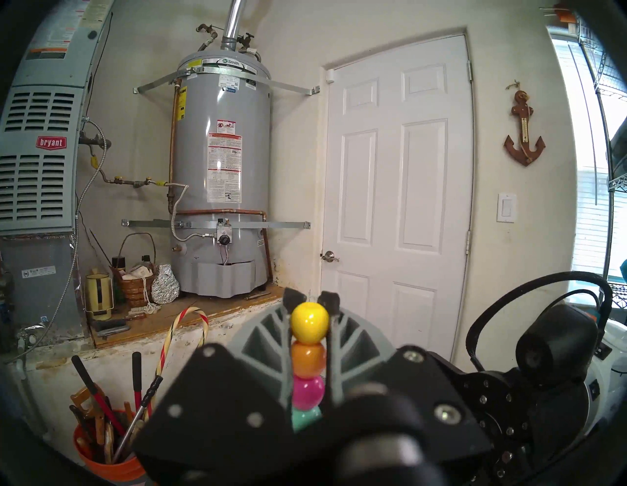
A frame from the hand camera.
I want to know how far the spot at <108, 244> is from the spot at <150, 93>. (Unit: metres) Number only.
1.04
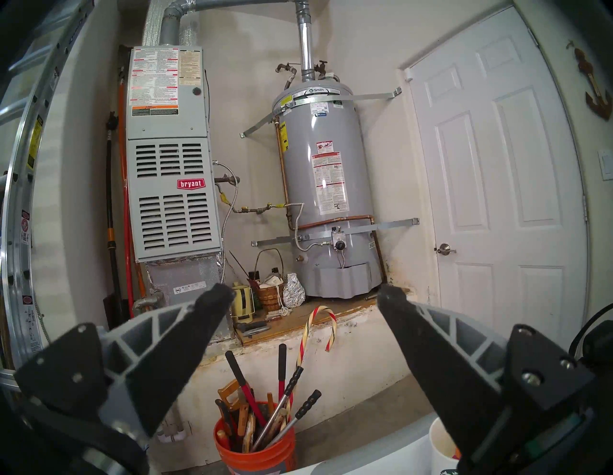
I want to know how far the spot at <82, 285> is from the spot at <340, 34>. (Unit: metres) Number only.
2.54
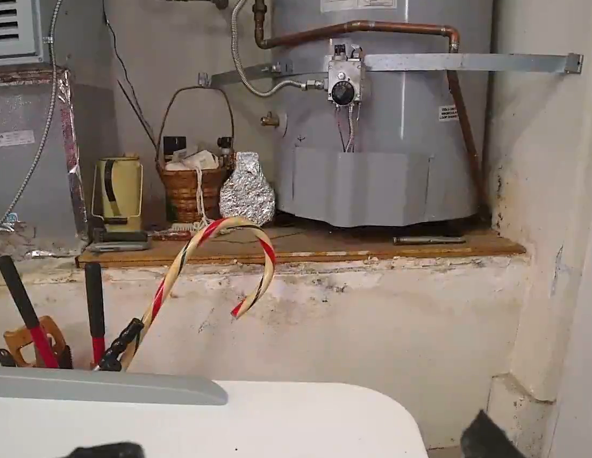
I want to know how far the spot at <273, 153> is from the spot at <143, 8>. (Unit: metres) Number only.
0.66
